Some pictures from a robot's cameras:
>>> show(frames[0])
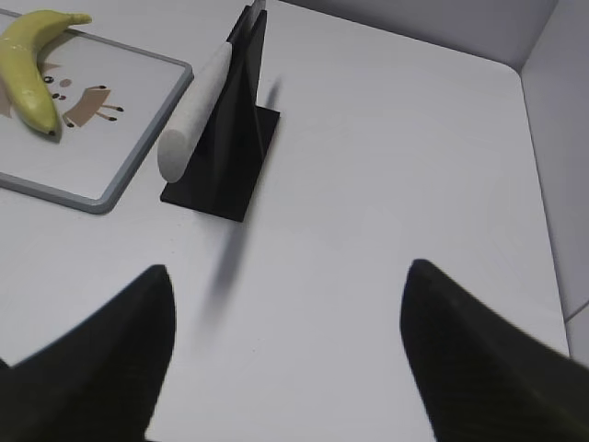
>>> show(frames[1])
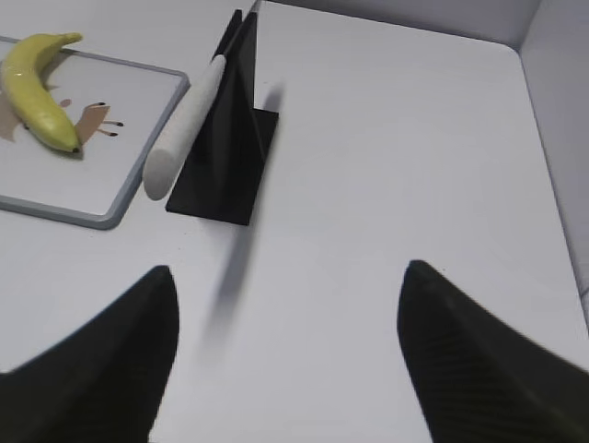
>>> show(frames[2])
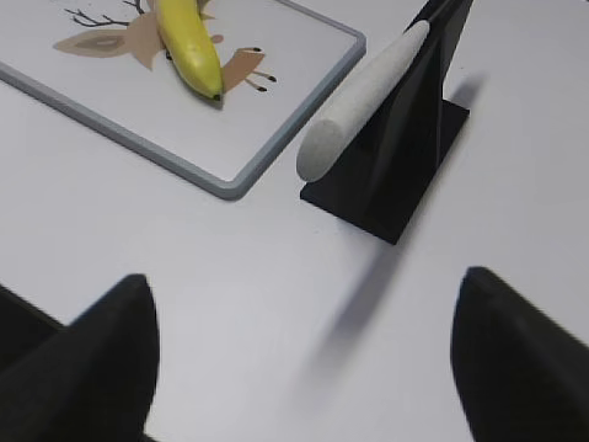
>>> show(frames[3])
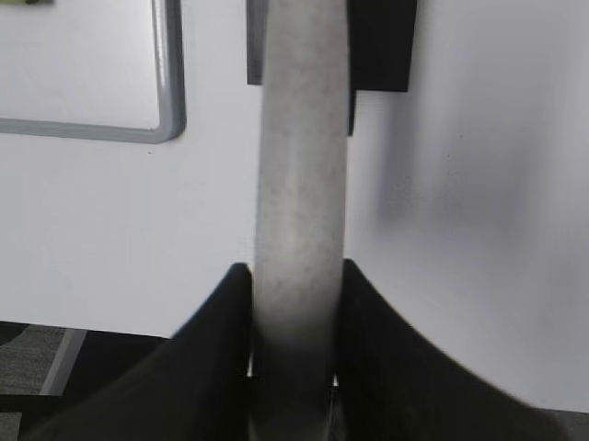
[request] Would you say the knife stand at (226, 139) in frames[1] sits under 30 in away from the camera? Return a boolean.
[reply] True
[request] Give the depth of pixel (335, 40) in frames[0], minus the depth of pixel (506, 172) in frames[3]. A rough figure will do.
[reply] 16 in.
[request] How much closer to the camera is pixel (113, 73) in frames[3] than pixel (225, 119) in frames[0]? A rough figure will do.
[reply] 5 in.
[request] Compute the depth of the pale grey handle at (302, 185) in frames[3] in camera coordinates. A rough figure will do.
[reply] 3 in.
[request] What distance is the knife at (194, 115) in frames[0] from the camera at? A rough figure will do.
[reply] 11 in.
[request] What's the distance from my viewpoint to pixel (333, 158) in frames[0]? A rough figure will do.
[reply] 19 in.
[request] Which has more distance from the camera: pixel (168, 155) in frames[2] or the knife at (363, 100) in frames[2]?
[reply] Pixel (168, 155) in frames[2].
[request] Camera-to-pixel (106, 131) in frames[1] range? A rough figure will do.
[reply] 18 in.
